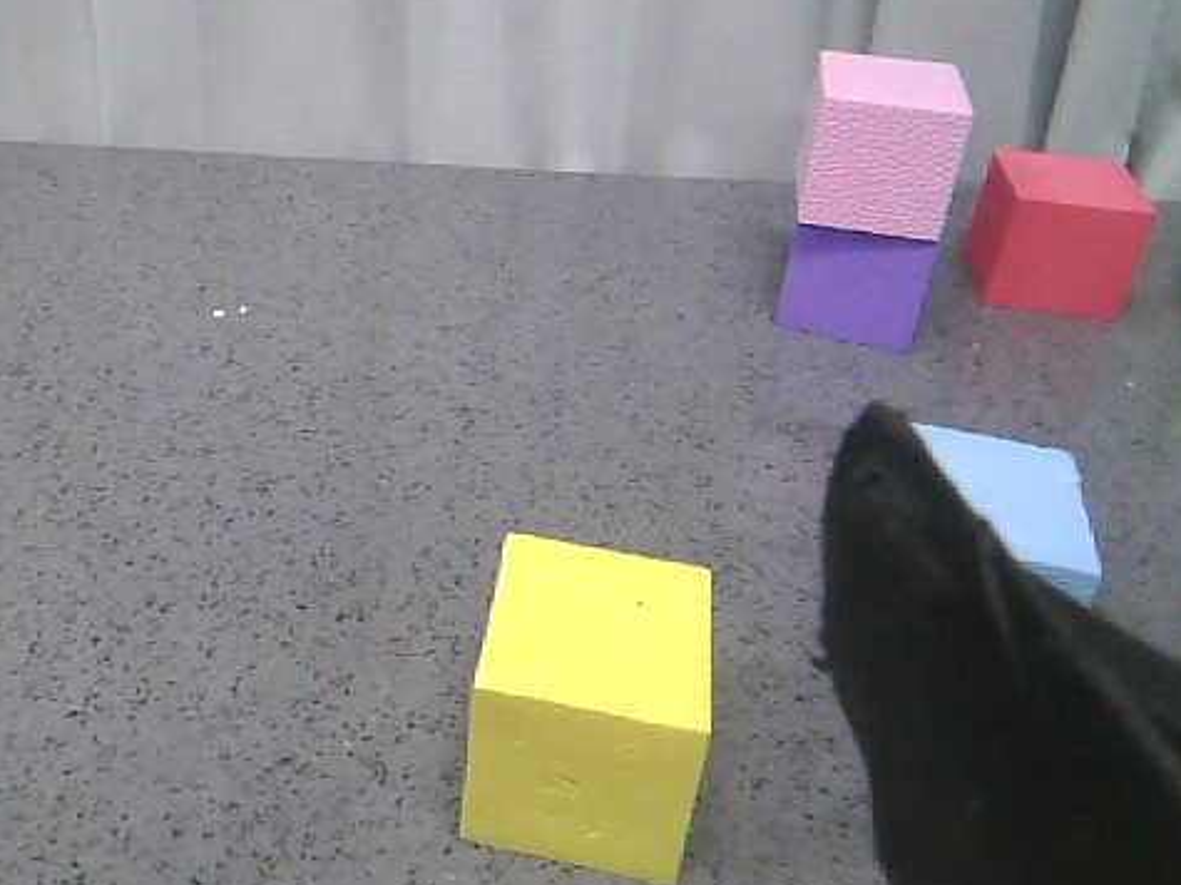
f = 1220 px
Which way do you tap the yellow foam cube seen at column 595, row 672, left or right in this view, to close the gap between it and the red foam cube seen at column 1057, row 237?

Right

Because of the purple foam cube seen at column 854, row 287, which side of the frame is the risky lane, left or right?

Right

If a curtain were drawn across the photo starting from the left edge, would the pink pebbled foam cube seen at column 888, row 120 be hidden before the centre is?

No

If you average the pixel positions of the yellow foam cube seen at column 595, row 672 and the red foam cube seen at column 1057, row 237, is the result to the left or right of the red foam cube seen at column 1057, row 237?

Left

Pushing the light sky-blue foam cube seen at column 1020, row 486 rightward: does that bring it nearer the image centre?

No

